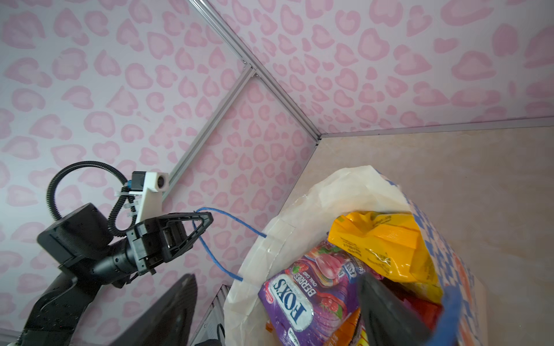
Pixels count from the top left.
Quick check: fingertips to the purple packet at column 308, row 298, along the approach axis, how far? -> 9.2 cm
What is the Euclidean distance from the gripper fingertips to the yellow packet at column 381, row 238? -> 19.3 cm
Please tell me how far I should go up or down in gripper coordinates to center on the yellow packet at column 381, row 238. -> 8.4 cm down
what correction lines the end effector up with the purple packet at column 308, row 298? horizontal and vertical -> 4.5 cm right, 15.7 cm down
